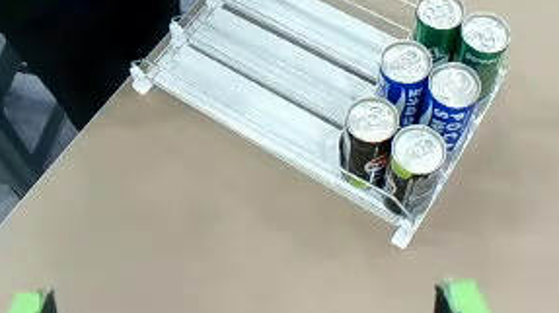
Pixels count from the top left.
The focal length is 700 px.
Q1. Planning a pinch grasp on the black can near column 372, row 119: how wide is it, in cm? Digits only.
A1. 4.9

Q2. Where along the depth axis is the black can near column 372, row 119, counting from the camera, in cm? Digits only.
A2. 66.3

